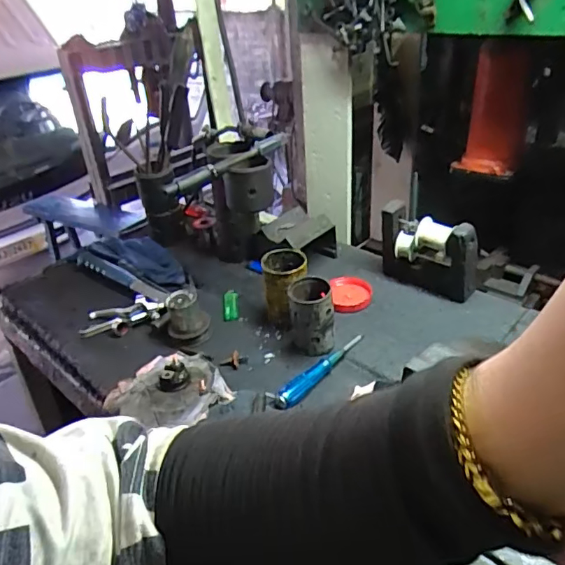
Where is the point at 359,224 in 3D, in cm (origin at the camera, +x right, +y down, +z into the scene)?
(37.9, -28.9, 251.6)

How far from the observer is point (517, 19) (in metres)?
0.767

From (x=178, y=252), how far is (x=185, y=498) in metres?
0.973

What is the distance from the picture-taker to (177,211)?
113.7 cm

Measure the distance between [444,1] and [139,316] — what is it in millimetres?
748

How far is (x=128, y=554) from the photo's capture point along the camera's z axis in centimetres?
22.5

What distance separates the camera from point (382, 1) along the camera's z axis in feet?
2.839

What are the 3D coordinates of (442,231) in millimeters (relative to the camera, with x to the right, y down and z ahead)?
(265, -84, 838)

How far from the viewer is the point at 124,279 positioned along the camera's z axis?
1055mm

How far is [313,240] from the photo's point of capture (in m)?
0.999

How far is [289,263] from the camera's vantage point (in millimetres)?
874

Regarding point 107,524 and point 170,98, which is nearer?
point 107,524

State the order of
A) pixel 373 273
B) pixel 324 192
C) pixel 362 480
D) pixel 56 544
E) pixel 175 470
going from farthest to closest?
1. pixel 324 192
2. pixel 373 273
3. pixel 175 470
4. pixel 56 544
5. pixel 362 480

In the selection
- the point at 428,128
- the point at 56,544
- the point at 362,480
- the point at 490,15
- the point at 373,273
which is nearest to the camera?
the point at 362,480

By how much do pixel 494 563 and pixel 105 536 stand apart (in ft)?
0.593

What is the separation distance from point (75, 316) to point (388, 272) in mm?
617

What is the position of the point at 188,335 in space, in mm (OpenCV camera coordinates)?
(-160, 91, 865)

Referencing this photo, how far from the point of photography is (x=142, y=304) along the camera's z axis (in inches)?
36.74

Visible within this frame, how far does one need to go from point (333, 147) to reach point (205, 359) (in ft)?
2.064

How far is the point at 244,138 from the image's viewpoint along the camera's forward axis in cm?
101.6

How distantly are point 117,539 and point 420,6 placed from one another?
89.7 cm

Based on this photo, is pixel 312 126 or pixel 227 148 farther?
pixel 312 126

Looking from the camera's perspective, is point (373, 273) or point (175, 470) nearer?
point (175, 470)
